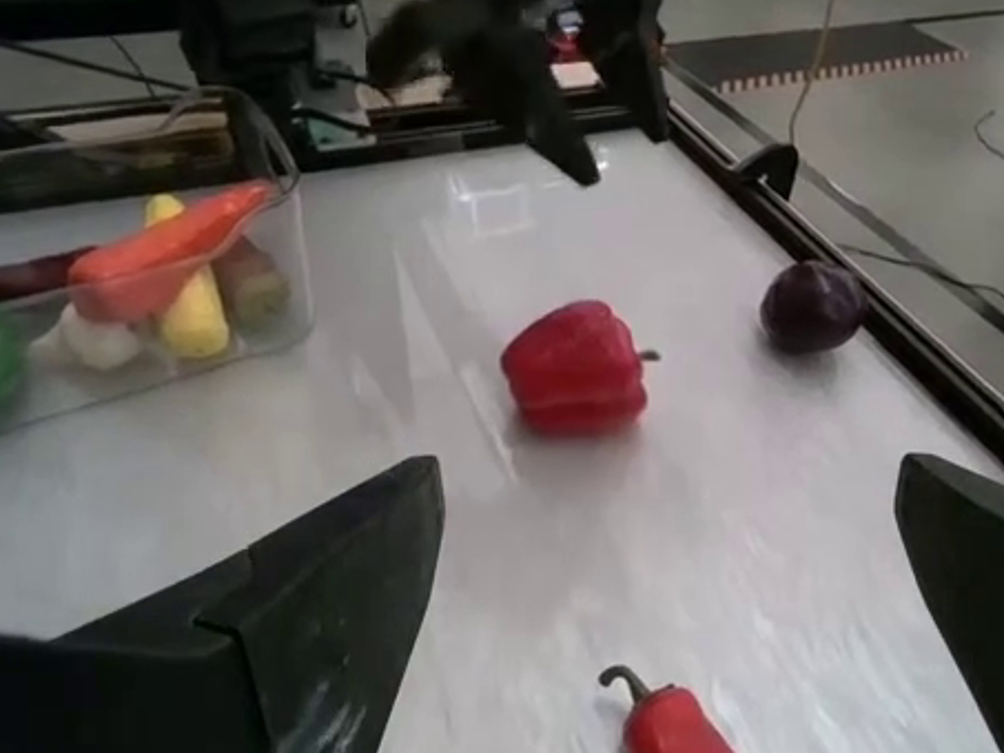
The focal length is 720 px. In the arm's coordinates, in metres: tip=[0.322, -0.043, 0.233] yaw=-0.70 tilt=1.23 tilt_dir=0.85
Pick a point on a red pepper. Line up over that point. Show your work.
Red pepper: pixel (575, 364)
Going straight down, the gripper lands: below the image
Gap right in the image ~ -0.019 m
Gap up in the image ~ 0.239 m
Image right, in the arm's axes = (cos(yaw), sin(yaw)) = (cos(-0.70), sin(-0.70)) = (0.765, -0.644)
Image up, in the arm's axes = (-sin(yaw), cos(yaw)) = (0.644, 0.765)
Move = gap right * image right + gap up * image up = -0.019 * (0.765, -0.644) + 0.239 * (0.644, 0.765) = (0.139, 0.195) m
Goal = tip + move = (0.322, -0.043) + (0.139, 0.195) = (0.461, 0.152) m
Length of the move = sqrt(0.139**2 + 0.195**2) = 0.239 m
Already lined up (within 0.02 m)? 0.239 >= 0.02, so no
